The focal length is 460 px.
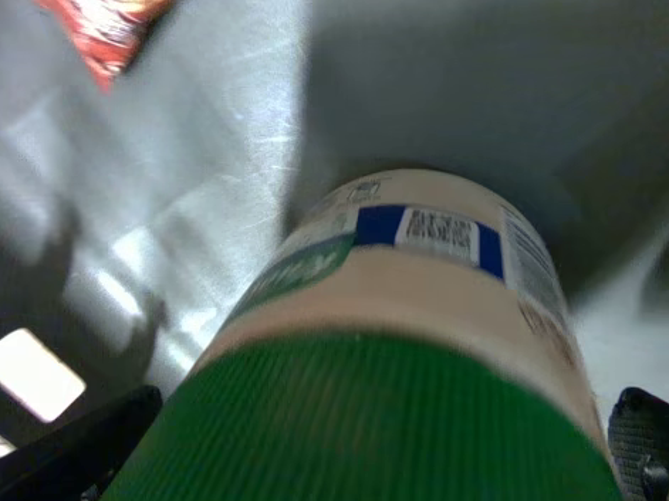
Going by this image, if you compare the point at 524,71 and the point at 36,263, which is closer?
the point at 524,71

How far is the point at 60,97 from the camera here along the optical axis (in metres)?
0.119

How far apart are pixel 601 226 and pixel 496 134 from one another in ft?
0.109

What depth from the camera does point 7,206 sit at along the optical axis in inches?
5.41

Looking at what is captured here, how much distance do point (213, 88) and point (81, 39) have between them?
0.026m

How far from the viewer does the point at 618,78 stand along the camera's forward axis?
85 millimetres

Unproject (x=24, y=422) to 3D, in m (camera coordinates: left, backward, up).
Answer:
(0.081, -0.130, -0.045)

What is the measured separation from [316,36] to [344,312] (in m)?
0.063

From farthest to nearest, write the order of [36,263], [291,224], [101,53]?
1. [36,263]
2. [291,224]
3. [101,53]

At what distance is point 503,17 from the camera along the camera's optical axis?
8.6cm

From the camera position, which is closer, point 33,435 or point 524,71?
point 524,71

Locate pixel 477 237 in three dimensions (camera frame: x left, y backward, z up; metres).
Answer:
(-0.026, -0.080, 0.002)

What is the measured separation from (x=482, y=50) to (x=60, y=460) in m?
0.102

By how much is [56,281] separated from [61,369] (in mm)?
26

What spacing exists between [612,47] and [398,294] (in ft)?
0.216

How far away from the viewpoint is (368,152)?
0.351 ft

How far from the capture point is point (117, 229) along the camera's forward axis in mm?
136

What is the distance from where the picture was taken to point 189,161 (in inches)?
4.72

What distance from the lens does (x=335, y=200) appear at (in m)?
0.100

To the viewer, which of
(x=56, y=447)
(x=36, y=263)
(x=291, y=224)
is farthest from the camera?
(x=36, y=263)

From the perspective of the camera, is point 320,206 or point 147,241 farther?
point 147,241

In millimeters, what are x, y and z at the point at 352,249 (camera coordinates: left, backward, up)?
(-3, -77, 0)

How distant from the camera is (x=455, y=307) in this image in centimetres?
6.5
